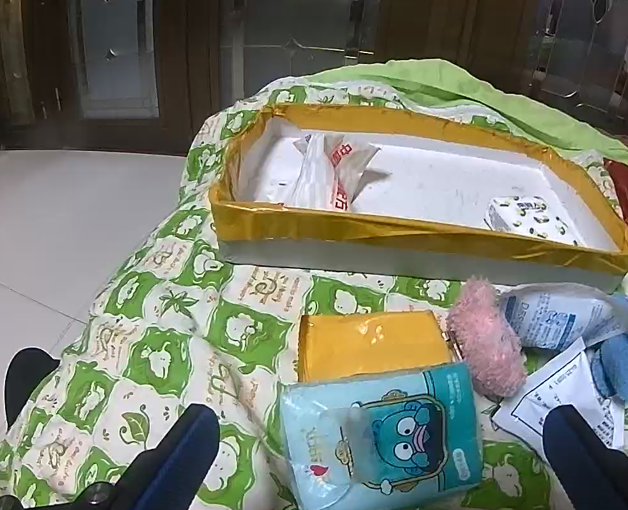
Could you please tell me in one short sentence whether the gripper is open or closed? The gripper is open.
How far does the teal cartoon tissue pack at (384, 445) sit from the small lemon-print pack at (528, 218), in centimetres? No need to be exact. Say it as you would aloud. Twenty-one centimetres
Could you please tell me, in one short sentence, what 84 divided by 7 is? 84 divided by 7 is 12.
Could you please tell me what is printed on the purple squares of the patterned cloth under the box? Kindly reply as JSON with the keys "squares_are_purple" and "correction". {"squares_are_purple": false, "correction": "The coloured squares on the cloth are green, with pale animal-like figures and leafy shapes printed on the cloth."}
How much is the distance from the yellow pack at (371, 340) to the point at (483, 87), in centimetres? No need to be exact. Say it as you would aloud. Forty-six centimetres
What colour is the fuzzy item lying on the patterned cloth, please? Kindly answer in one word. Pink
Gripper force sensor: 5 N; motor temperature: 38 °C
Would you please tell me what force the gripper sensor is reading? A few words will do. It reads 5 N.
Give me the range from the camera to the pink fuzzy pouch at (486, 340). (Unit: centimetres) No need to be exact. Say it as you would aloud. Sixteen centimetres
distance from the pink fuzzy pouch at (486, 340) to the yellow-rimmed white tray at (423, 238), in centimetres? No need to be exact. Say it as you would aloud. Seven centimetres
